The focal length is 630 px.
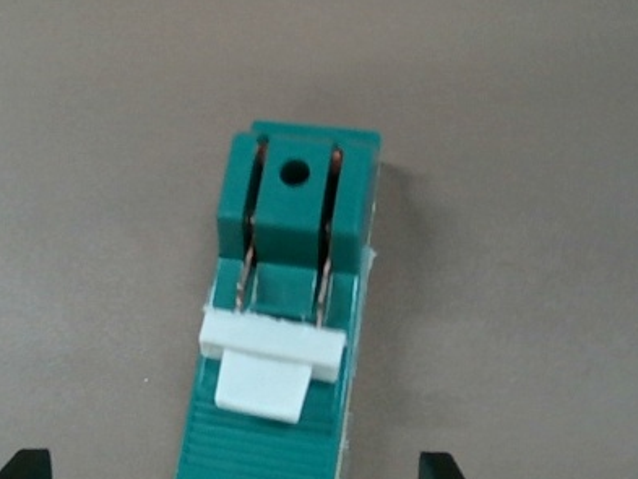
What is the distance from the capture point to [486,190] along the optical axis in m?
0.22

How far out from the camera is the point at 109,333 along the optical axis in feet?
0.70

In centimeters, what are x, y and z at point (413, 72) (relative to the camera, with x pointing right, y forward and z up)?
(3.5, 24.2, 6.3)

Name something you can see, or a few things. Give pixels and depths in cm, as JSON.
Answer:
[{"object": "switch", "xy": [288, 262], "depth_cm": 18.4}]

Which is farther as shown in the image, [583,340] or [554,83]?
[554,83]

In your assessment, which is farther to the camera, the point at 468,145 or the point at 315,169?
the point at 468,145

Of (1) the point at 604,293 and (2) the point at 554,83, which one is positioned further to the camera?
(2) the point at 554,83

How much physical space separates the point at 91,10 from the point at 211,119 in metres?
0.08

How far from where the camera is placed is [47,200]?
0.762 feet

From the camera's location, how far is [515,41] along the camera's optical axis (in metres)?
0.24

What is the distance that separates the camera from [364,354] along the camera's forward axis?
20.7cm

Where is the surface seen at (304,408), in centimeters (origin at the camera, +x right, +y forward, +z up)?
(-0.4, 17.2, -4.6)

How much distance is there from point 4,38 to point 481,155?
202 mm

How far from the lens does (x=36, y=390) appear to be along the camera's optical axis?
0.21m

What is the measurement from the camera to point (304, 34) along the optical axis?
0.822 feet

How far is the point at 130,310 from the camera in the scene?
0.708 ft

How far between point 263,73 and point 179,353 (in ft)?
0.37

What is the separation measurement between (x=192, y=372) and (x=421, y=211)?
0.10m
